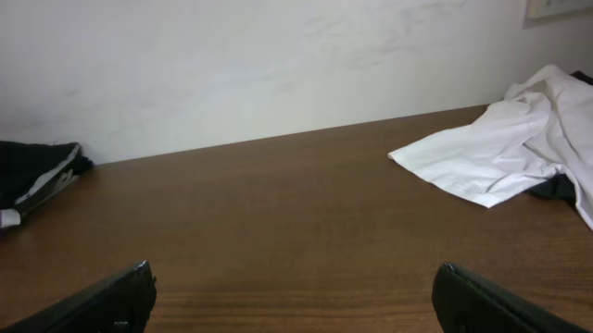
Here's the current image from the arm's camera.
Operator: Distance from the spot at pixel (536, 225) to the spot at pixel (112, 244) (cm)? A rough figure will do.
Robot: About 52 centimeters.
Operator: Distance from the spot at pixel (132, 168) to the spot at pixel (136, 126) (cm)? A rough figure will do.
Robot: About 9 centimeters.
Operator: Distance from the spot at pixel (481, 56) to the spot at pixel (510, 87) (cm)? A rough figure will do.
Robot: About 9 centimeters.
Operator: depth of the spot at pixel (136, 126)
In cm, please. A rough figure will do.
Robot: About 66 centimeters.
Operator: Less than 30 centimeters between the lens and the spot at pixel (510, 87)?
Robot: No.
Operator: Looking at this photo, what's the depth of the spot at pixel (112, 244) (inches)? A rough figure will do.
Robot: About 17 inches.
